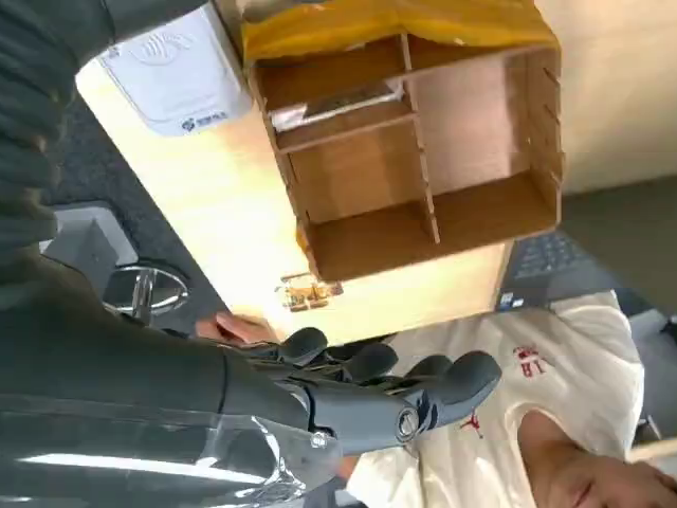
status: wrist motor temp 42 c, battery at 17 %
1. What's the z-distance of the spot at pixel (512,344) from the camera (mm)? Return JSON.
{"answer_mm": 721}
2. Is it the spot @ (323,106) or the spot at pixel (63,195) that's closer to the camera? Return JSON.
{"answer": "spot @ (323,106)"}
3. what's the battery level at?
the battery is at 17 %.
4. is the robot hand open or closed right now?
the hand looks open, with its fingers stretched out and nothing held in them.
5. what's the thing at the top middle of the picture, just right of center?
it's a brown wooden organizer split into compartments.
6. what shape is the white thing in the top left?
rectangular with rounded corners
